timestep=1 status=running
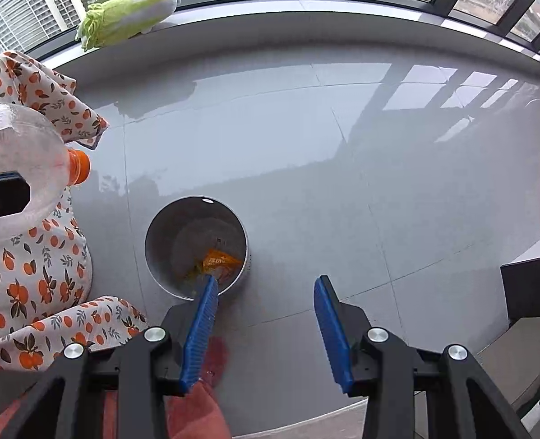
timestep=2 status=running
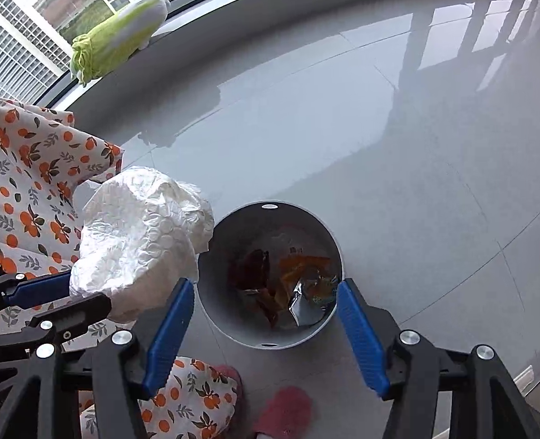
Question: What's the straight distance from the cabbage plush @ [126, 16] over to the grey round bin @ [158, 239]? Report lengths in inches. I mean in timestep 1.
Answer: 31.8 in

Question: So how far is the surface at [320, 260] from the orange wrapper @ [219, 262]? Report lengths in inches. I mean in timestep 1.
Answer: 13.2 in

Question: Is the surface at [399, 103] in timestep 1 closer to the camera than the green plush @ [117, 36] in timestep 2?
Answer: no

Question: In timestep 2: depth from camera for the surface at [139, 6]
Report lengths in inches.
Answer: 24.5 in

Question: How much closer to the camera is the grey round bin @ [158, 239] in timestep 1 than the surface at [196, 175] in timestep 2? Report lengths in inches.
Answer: 6.4 in

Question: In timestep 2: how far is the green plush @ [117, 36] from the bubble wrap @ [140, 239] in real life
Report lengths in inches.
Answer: 34.5 in

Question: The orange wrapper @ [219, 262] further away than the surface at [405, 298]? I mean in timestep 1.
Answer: no

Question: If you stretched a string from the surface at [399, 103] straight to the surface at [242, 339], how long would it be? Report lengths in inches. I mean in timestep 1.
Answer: 44.1 in

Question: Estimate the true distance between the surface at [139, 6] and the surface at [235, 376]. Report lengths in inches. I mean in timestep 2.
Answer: 44.2 in

